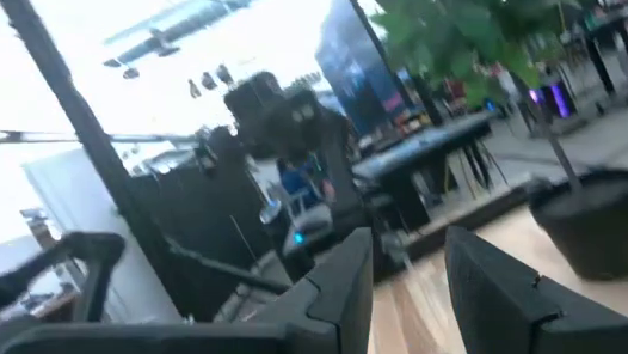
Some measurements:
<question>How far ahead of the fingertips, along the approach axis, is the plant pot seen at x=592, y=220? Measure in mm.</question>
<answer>268 millimeters forward.</answer>
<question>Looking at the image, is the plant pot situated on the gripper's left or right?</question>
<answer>Right!</answer>
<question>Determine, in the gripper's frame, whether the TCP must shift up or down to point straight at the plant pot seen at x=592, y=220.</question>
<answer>Down.</answer>
